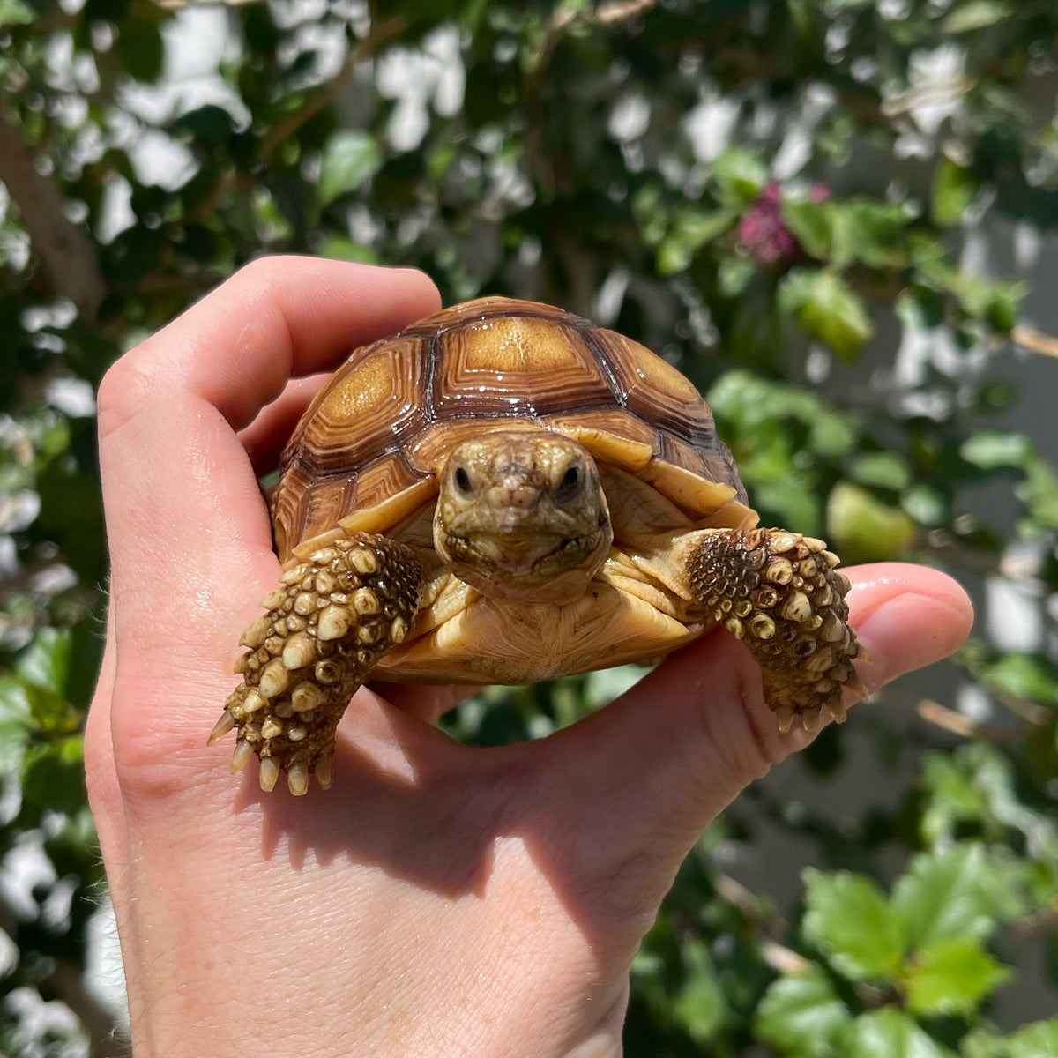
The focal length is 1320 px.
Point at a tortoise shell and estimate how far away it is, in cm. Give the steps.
Pixel: (483, 391)
Edges: (293, 437), (704, 403)
Apparent size = √((704 − 293)² + (437 − 403)²) = 412 px
Physical size ≈ 6.5 cm
Distance = focal length × physical size ÷ apparent size = 1320 × 6.5 ÷ 412 = 20.8 cm
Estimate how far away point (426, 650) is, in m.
0.199
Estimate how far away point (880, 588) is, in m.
0.206
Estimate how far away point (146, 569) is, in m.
0.197
